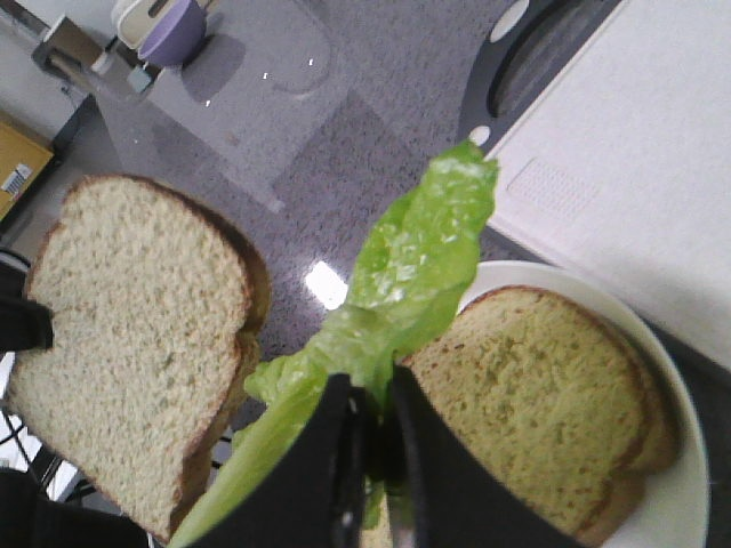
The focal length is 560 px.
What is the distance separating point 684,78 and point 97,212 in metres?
0.278

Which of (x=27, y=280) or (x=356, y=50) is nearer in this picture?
(x=27, y=280)

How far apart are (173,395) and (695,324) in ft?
0.665

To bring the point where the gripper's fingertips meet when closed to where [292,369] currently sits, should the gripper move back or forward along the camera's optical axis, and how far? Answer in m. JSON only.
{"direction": "forward", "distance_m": 0.020}

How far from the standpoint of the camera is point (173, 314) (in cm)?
22.4

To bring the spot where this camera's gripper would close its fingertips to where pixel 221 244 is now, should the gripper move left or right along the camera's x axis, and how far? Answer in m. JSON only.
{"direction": "left", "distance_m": 0.057}

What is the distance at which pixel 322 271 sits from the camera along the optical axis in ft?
1.290

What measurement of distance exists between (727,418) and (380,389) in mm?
146

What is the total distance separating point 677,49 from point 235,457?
11.32 inches

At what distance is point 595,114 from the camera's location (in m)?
0.301

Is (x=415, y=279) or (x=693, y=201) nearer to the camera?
(x=415, y=279)

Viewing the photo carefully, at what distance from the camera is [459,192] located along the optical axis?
0.456 ft

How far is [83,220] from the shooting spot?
0.774 ft

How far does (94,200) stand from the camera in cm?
23.4

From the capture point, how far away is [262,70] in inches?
26.14

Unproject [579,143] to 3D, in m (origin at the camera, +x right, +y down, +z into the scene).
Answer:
(0.114, -0.062, 0.297)

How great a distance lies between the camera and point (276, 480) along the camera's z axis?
0.248 ft

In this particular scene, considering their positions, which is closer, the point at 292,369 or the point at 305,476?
the point at 305,476

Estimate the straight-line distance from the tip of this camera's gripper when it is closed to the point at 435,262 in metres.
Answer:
0.040

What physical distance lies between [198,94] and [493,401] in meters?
0.685

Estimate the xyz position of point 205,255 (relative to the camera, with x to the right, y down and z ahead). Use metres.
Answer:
(-0.061, -0.002, 0.218)

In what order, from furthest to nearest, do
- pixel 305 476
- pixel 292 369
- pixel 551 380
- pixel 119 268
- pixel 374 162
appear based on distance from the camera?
pixel 374 162 > pixel 119 268 > pixel 551 380 > pixel 292 369 > pixel 305 476

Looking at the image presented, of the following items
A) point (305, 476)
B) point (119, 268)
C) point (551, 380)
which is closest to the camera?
point (305, 476)

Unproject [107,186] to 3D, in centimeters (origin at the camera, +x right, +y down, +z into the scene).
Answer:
(-10.4, -3.0, 23.1)

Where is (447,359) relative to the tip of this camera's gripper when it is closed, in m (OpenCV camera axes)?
(0.033, 0.010, 0.122)

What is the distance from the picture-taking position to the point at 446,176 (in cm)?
14.5

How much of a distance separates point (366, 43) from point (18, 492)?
44.0 cm
